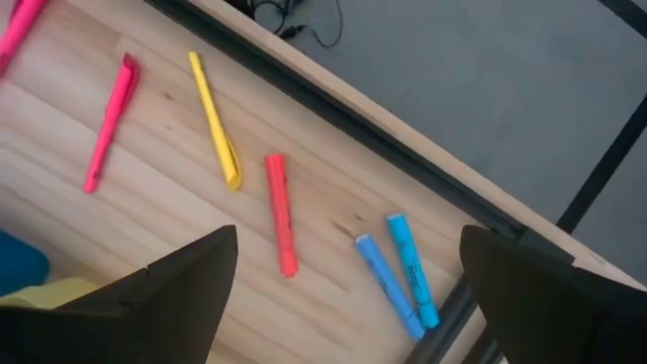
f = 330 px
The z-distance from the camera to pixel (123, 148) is 316mm.
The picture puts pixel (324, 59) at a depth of 1132mm.
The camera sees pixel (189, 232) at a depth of 325mm.
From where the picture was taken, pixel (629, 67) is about 1180mm away.
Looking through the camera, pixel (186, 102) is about 316mm away.
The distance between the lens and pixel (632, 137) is 1201mm.
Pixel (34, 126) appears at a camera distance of 311mm.
